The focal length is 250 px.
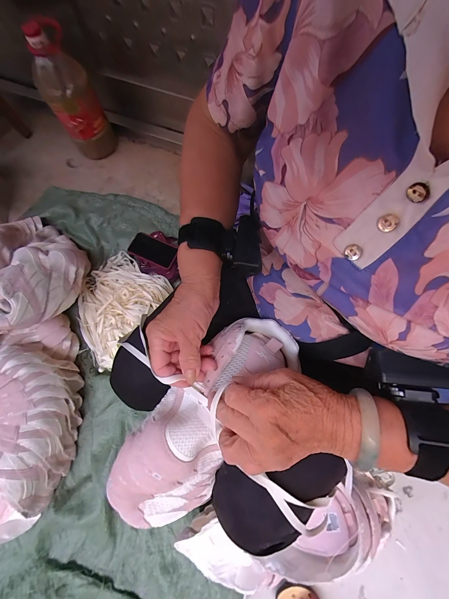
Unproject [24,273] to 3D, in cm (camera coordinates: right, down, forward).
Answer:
(-46.3, -6.1, 58.0)

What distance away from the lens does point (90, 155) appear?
1003 millimetres

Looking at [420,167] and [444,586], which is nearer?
[420,167]

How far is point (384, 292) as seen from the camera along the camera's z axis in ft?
0.630

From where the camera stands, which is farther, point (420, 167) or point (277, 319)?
point (277, 319)

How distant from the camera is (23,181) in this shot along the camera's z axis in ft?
3.163

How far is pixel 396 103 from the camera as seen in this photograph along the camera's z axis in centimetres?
15.5

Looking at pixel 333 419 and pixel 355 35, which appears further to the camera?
pixel 333 419

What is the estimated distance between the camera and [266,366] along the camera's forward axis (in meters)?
0.295

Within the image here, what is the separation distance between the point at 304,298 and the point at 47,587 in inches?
34.03

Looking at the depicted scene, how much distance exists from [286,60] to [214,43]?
28.16 inches

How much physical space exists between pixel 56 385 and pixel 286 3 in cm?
76.1

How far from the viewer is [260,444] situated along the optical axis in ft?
0.696

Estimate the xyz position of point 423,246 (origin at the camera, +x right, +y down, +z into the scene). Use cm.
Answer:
(13.4, -3.6, 16.9)

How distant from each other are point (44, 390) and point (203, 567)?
51.7 centimetres

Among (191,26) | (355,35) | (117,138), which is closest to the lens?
(355,35)

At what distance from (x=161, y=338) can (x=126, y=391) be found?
0.455 feet

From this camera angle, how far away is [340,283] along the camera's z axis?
210 mm

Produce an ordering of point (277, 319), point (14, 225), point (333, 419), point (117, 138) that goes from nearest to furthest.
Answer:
point (333, 419) < point (277, 319) < point (14, 225) < point (117, 138)

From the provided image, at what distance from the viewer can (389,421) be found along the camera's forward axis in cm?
19.9

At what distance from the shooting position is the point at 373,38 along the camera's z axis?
5.86 inches

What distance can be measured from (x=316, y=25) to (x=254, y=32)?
0.222 ft

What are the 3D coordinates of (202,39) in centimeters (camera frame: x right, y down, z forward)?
(-6.0, -71.2, 68.4)
